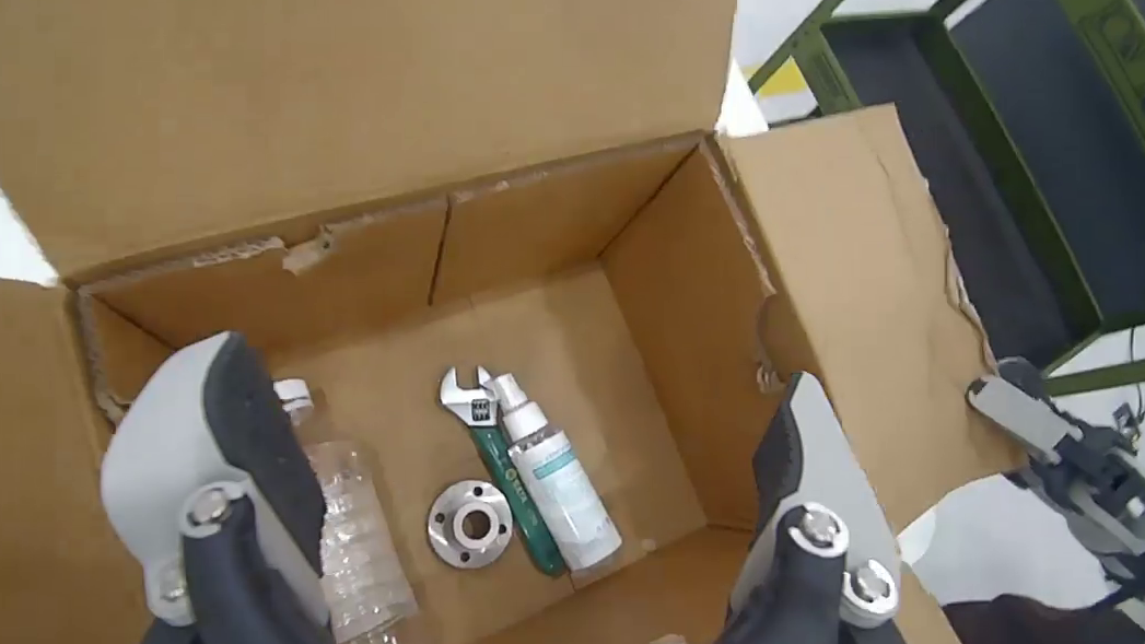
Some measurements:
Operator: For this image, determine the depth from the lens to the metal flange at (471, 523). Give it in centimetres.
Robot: That's 34 centimetres.
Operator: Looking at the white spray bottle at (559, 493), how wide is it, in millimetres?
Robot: 40 millimetres, roughly.
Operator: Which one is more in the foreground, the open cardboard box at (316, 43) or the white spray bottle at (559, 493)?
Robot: The open cardboard box, by the look of it.
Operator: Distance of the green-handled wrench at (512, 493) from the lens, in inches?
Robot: 14 inches, roughly.
